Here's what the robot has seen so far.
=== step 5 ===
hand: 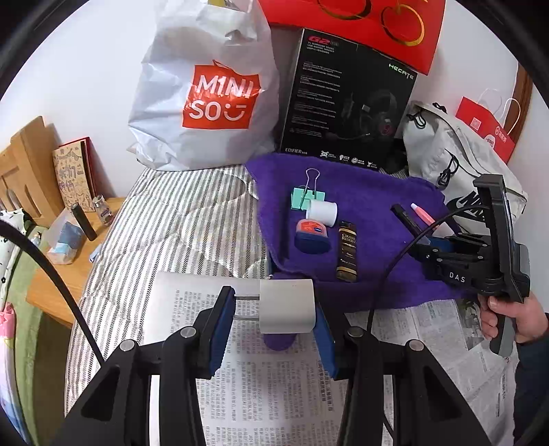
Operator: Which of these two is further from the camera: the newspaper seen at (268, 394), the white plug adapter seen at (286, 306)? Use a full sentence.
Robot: Comparing the newspaper seen at (268, 394) with the white plug adapter seen at (286, 306), the object at greater depth is the newspaper.
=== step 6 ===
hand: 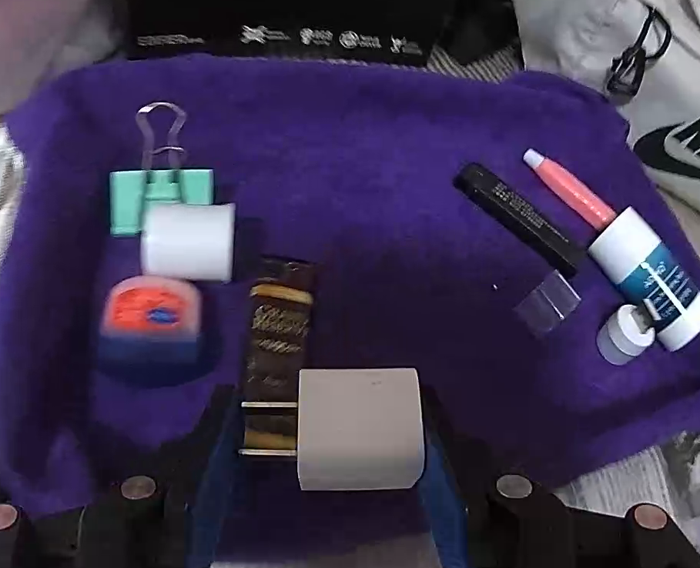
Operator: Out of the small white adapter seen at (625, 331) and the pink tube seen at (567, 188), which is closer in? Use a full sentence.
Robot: When the small white adapter seen at (625, 331) and the pink tube seen at (567, 188) are compared by distance to the camera, the closer is the small white adapter.
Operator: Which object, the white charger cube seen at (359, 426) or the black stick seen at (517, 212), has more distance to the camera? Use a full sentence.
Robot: Of the white charger cube seen at (359, 426) and the black stick seen at (517, 212), the camera is farther from the black stick.
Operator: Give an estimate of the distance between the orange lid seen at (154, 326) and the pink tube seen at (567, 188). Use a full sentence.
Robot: The 3D distance between the orange lid seen at (154, 326) and the pink tube seen at (567, 188) comes to 23.2cm.
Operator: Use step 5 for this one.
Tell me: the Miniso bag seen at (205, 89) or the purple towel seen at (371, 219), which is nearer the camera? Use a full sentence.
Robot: Weighing the Miniso bag seen at (205, 89) against the purple towel seen at (371, 219) for camera distance, the nearer is the Miniso bag.
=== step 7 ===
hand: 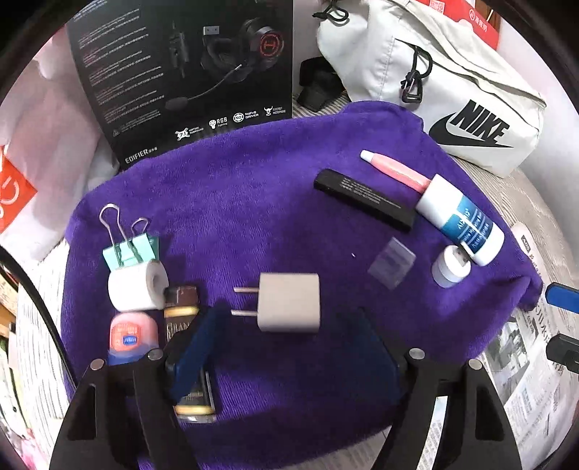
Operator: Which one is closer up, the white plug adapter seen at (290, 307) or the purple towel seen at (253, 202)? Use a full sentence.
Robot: In the depth comparison of the white plug adapter seen at (290, 307) and the purple towel seen at (253, 202), the closer one is the white plug adapter.
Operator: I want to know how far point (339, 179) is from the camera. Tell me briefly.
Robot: In camera coordinates, point (339, 179) has a depth of 15.6cm.
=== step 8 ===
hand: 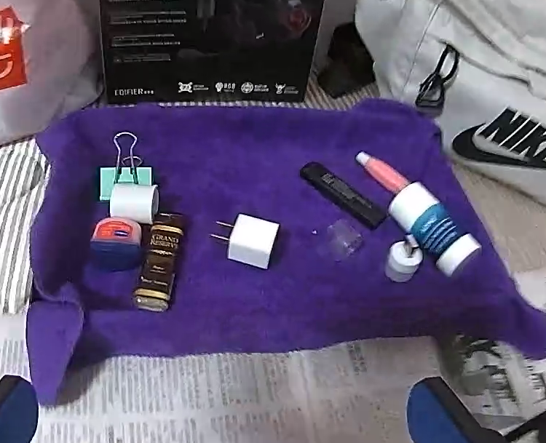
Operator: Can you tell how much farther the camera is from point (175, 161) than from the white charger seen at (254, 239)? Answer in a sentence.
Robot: The distance from the camera to point (175, 161) minus the distance to the white charger seen at (254, 239) comes out to 7.6cm.
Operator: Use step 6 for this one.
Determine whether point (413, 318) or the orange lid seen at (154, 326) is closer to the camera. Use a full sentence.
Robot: Between point (413, 318) and the orange lid seen at (154, 326), the lens is nearest to the orange lid seen at (154, 326).
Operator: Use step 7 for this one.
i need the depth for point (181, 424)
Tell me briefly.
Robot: The distance between the lens and point (181, 424) is 8.5cm.
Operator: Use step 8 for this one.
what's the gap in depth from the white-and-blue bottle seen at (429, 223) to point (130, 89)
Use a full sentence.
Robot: Point (130, 89) is more remote from the camera than the white-and-blue bottle seen at (429, 223) by 9.1cm.
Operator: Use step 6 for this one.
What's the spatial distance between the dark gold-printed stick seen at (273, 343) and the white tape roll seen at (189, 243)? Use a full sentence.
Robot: The vector from the dark gold-printed stick seen at (273, 343) to the white tape roll seen at (189, 243) has a length of 4.5cm.
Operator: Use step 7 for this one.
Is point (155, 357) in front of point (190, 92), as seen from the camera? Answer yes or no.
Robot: Yes
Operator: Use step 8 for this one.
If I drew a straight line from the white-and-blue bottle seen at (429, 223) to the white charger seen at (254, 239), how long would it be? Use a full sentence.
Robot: A string stretched from the white-and-blue bottle seen at (429, 223) to the white charger seen at (254, 239) would measure 13.6cm.
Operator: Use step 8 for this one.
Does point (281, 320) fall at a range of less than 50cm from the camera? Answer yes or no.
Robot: Yes
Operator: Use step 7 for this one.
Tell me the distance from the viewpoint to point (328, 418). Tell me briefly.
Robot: Along the camera's viewing axis, point (328, 418) is 9.0cm out.
